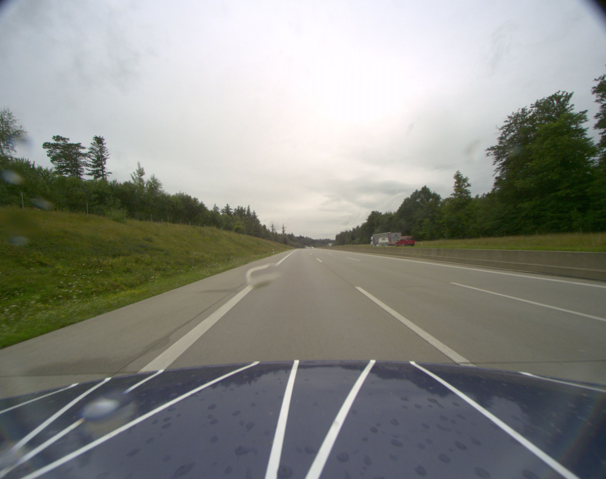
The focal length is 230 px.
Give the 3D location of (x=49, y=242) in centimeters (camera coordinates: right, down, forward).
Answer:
(-1385, 17, 1190)

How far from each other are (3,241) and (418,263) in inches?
938

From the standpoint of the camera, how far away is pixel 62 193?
27.2 metres

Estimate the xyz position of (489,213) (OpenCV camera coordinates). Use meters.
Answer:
(45.05, -6.21, 56.26)

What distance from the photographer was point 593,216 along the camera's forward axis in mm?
37658

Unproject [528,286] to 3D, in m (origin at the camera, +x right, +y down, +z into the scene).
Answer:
(7.75, 1.64, 7.95)

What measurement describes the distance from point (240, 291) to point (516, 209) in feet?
214

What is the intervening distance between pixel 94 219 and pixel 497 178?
81.7m

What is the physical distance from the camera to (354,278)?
10.7 m

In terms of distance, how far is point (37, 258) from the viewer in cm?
948

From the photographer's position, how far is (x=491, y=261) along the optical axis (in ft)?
42.9

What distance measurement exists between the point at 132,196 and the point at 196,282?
44.6 meters

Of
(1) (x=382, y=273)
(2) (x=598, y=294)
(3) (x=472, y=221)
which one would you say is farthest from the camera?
(3) (x=472, y=221)

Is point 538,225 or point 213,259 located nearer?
point 213,259

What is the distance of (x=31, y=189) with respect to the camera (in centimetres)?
2106

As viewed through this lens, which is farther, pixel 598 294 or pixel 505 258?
pixel 505 258

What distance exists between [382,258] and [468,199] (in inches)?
2559

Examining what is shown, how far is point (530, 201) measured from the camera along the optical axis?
1911 inches

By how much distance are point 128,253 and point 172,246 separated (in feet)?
24.5

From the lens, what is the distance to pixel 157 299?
7374 millimetres

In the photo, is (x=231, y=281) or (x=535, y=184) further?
(x=535, y=184)

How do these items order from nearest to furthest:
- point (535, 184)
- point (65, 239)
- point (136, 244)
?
point (65, 239)
point (136, 244)
point (535, 184)

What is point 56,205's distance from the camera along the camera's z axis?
945 inches
